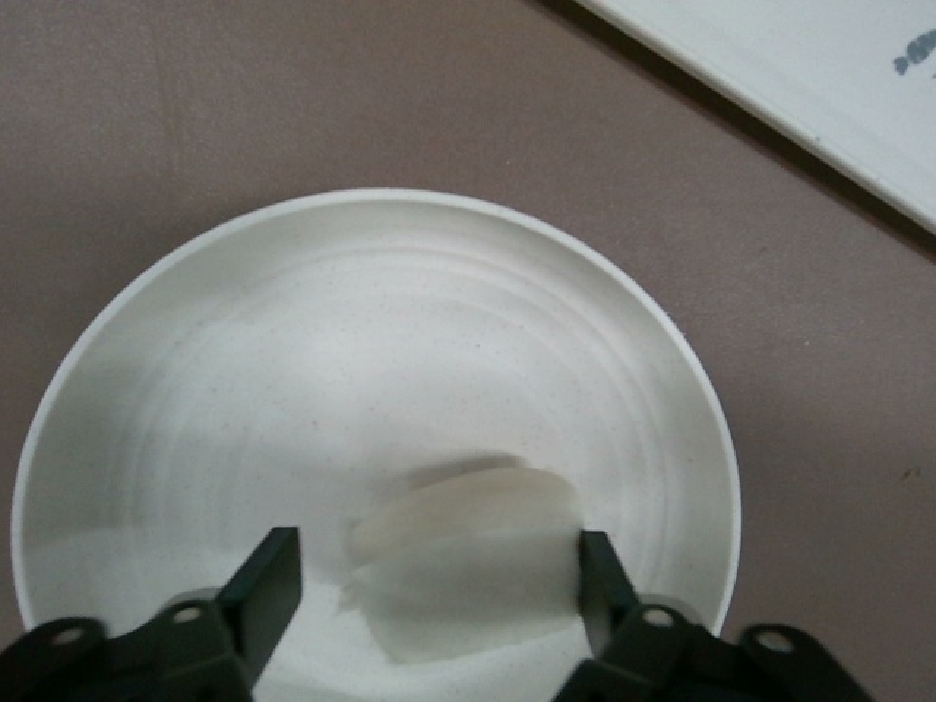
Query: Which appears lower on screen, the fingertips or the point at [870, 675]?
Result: The point at [870, 675]
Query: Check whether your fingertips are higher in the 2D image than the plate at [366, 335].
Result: No
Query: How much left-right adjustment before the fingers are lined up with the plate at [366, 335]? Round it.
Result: Left: 2 cm
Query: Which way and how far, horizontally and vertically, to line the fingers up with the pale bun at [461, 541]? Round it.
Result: Right: 1 cm and up: 2 cm
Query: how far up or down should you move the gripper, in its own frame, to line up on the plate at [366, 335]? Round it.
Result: Up: 7 cm
